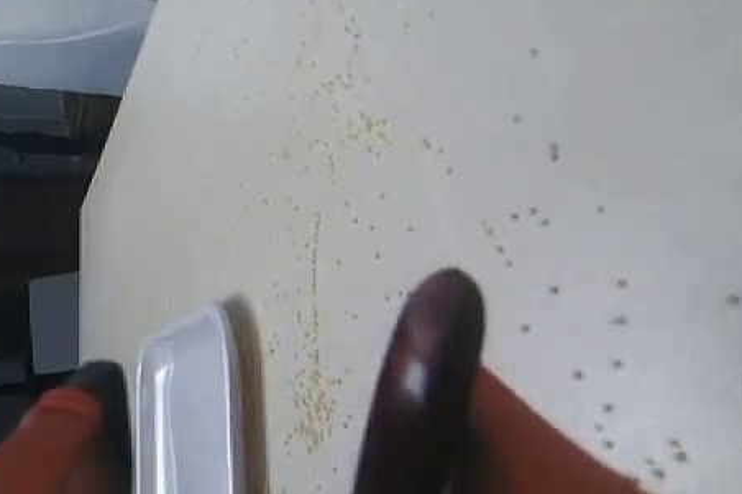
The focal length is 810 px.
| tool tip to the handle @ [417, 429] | 3.6 cm |
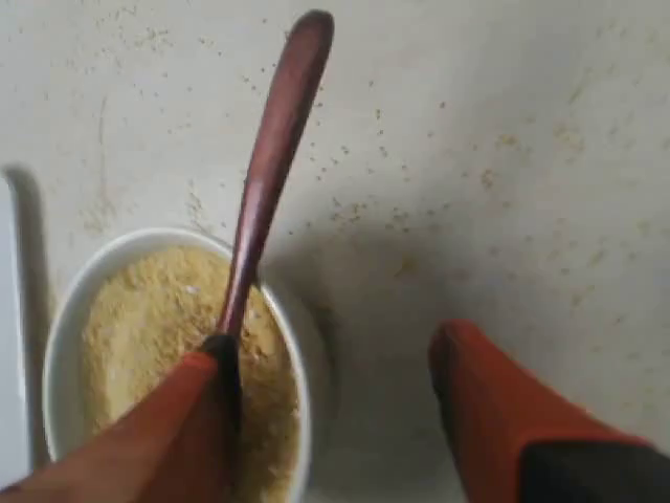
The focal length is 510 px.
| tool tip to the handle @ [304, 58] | 8.0 cm |
